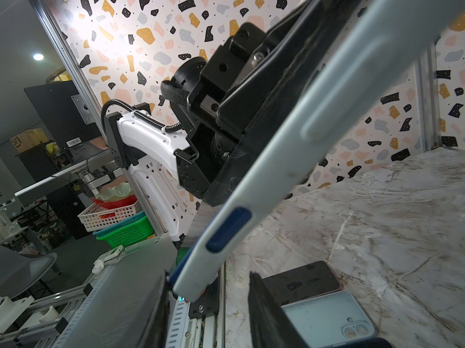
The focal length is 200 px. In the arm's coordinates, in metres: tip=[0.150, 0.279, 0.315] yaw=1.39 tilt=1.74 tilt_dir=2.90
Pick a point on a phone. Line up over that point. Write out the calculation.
Phone: at (309, 280)
Where the gripper would land: below the picture
Offset right in the picture ≈ 0.112 m
Offset up in the picture ≈ 0.243 m
Picture right, in the arm's axes = (cos(yaw), sin(yaw)) = (cos(1.39), sin(1.39)) = (0.180, 0.984)
Picture up, in the arm's axes = (-sin(yaw), cos(yaw)) = (-0.984, 0.180)
Move = offset right × picture right + offset up × picture up = 0.112 × (0.180, 0.984) + 0.243 × (-0.984, 0.180) = (-0.219, 0.154) m
Target = tip + move = (0.150, 0.279) + (-0.219, 0.154) = (-0.069, 0.433) m
Distance to move = √((-0.219)² + 0.154²) = 0.268 m
Lined up already (within 0.02 m)? 0.268 ≥ 0.02, so no
